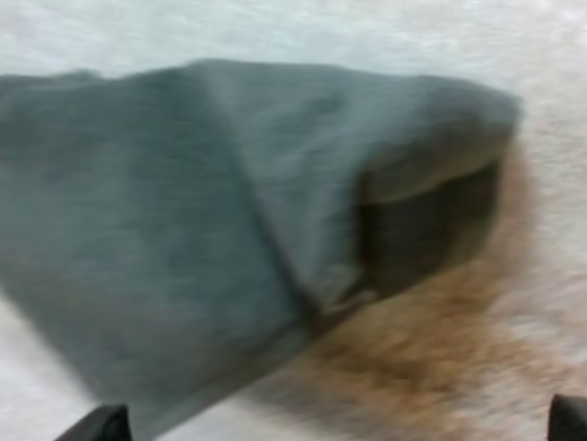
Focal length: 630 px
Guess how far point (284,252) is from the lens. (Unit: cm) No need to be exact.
It's 20cm away.

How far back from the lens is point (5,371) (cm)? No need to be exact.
Around 31cm.

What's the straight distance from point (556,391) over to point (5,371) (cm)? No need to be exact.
26cm or so.

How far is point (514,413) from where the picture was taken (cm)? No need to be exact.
Maybe 28cm.

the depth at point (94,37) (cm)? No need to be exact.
Looks like 32cm.

